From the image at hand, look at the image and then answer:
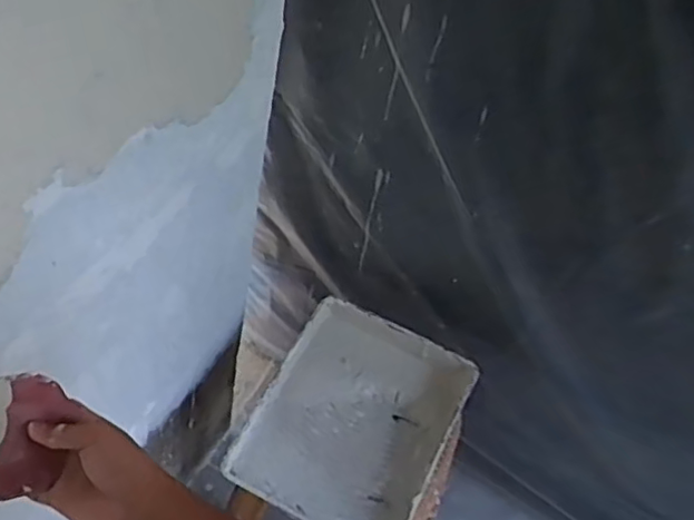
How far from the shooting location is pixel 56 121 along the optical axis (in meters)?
0.495

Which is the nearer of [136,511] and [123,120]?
[136,511]

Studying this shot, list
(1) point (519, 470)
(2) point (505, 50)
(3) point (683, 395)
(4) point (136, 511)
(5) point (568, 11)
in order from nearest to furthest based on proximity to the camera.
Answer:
(4) point (136, 511), (5) point (568, 11), (2) point (505, 50), (3) point (683, 395), (1) point (519, 470)

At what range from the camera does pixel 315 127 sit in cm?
99.6

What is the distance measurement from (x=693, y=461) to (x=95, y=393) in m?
0.925

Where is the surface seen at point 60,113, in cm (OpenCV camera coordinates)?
(-21.9, -11.3, 49.3)

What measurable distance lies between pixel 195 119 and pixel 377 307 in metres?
0.631

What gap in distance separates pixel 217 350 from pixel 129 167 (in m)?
0.572

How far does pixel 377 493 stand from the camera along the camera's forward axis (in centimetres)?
101.3

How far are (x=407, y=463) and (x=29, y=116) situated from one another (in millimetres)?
784

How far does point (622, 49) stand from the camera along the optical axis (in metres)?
0.701

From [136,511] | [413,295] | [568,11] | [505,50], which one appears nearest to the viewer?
[136,511]

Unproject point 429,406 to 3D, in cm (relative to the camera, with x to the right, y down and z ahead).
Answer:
(12.7, 23.7, 113.6)

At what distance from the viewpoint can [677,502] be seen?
1238 mm

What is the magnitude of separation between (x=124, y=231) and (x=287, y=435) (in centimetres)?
50.7

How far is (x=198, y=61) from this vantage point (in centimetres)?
64.6

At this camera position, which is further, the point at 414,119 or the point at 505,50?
the point at 414,119

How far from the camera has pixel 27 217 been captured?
0.513m

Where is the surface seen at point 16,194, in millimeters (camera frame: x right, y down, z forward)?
(-254, -51, 490)

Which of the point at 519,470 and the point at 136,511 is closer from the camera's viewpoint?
the point at 136,511

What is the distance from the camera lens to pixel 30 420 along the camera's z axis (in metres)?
0.498

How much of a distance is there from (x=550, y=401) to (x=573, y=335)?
198 mm

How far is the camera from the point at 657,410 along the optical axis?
1.113 metres
